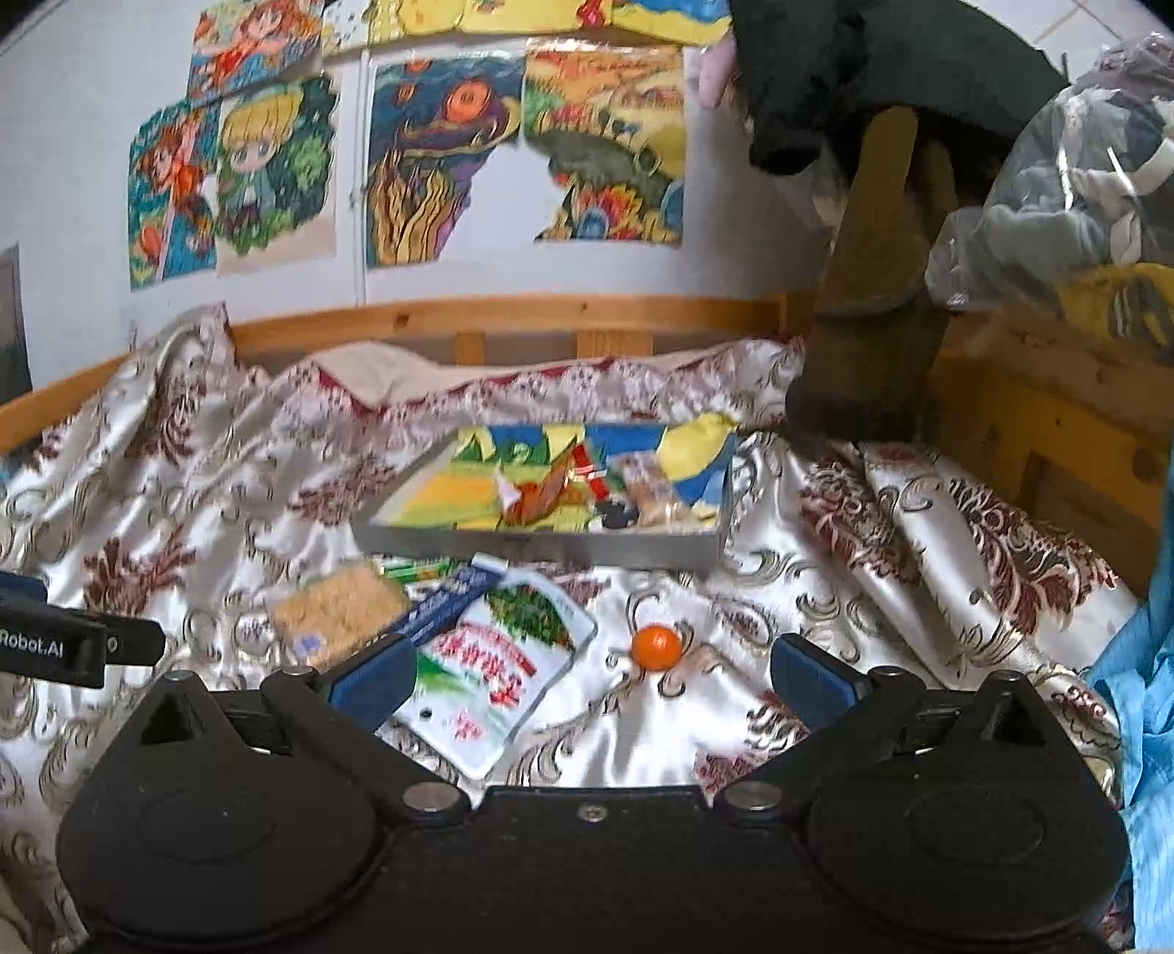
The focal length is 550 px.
width of the orange ball at <657, 646>? Answer in millimetres. Tell me briefly. -> roughly 36 mm
what depth is the orange ball at <657, 646> at
Answer in millimetres. Tell me briefly. -> Close to 362 mm.
